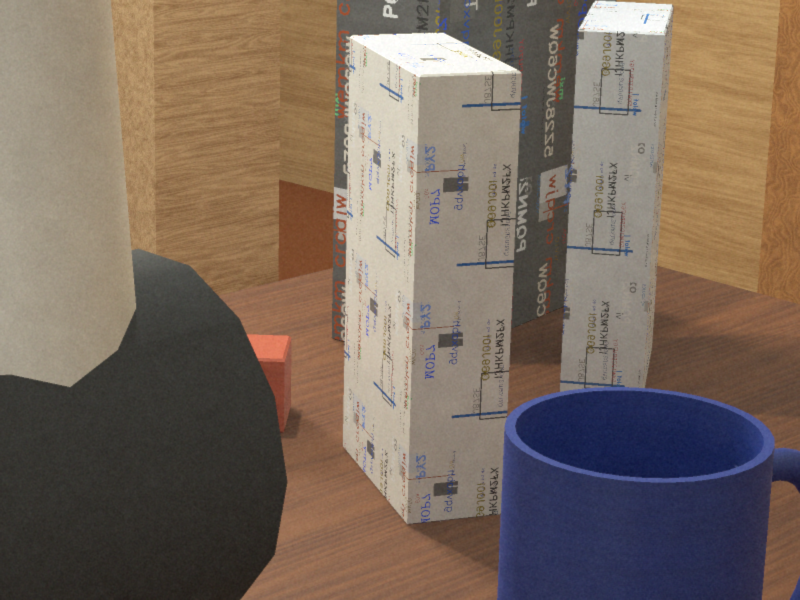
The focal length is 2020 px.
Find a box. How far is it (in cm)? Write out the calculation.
Position in the image: (615, 194)
Endpoints: (570, 195), (660, 200)
Size in the image = sqrt((660 - 570)^2 + (200 - 195)^2) = 90 px
Physical size: about 4.0 cm
Distance = focal length * physical size / size in the image = 2020 * 4.0 / 90 = 89.8 cm
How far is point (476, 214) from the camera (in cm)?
74.2
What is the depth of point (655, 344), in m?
0.990
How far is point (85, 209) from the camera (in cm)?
43.1
